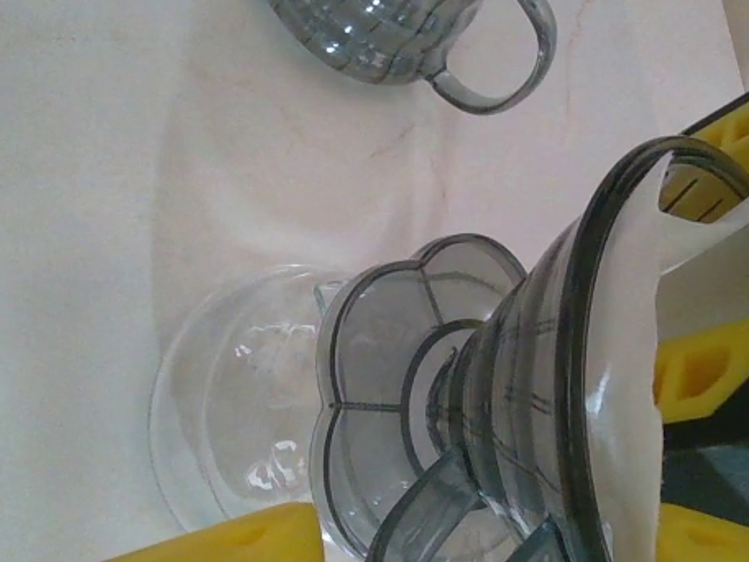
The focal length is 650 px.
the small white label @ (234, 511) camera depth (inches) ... Not in frame.
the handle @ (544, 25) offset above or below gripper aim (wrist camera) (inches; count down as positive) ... -2.3
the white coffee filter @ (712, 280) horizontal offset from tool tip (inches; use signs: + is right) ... 1.8
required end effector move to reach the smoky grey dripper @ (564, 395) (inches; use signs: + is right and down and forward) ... (0.5, -0.8, 0.3)
